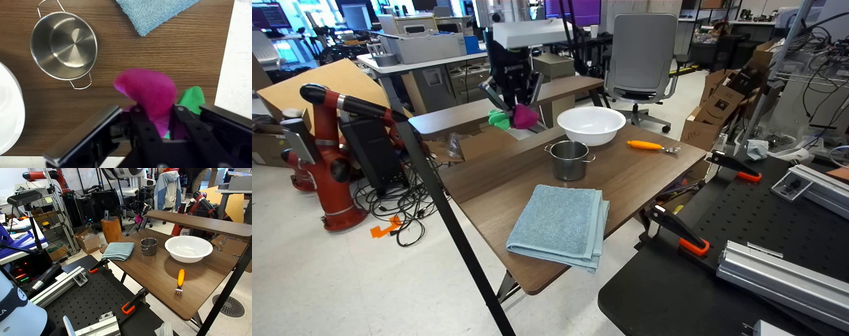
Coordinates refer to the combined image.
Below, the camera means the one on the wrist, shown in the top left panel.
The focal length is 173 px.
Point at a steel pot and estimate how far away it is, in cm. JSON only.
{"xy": [64, 46], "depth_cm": 30.3}
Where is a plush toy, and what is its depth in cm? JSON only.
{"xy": [148, 90], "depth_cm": 14.3}
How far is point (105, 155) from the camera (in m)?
0.097
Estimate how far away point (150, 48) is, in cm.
31.1
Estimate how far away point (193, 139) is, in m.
0.093
